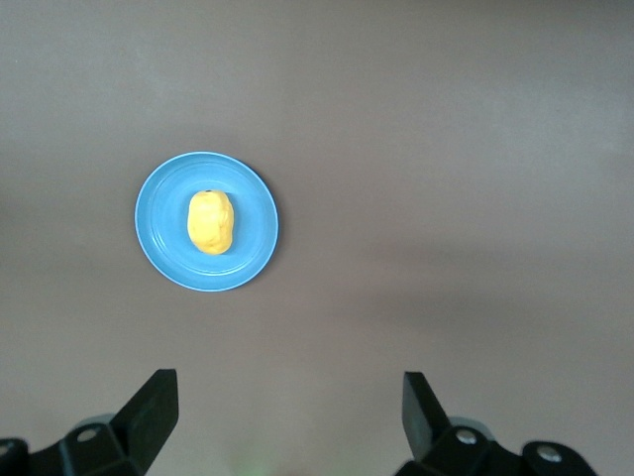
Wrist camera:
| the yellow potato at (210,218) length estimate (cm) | 8.5 |
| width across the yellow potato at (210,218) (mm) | 59 |
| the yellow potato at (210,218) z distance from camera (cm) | 50.4 |
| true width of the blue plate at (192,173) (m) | 0.198 |
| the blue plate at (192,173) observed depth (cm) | 53.3 |
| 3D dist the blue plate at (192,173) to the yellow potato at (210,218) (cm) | 7.9 |
